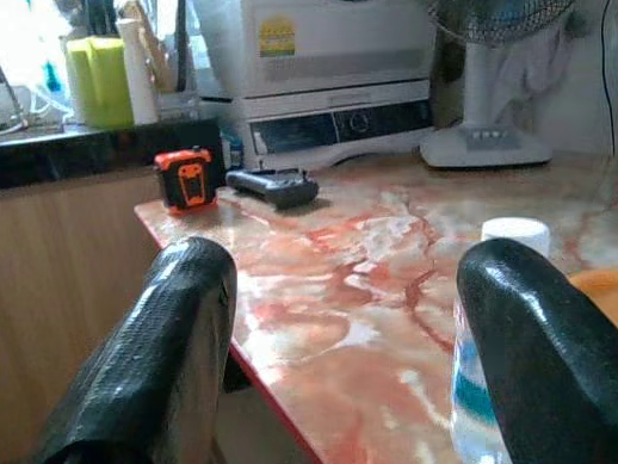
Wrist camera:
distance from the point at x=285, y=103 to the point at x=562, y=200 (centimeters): 63.9
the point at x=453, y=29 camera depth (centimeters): 87.2
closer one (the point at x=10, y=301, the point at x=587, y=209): point at x=587, y=209
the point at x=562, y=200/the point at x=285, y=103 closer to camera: point at x=562, y=200
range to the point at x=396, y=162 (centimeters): 96.8
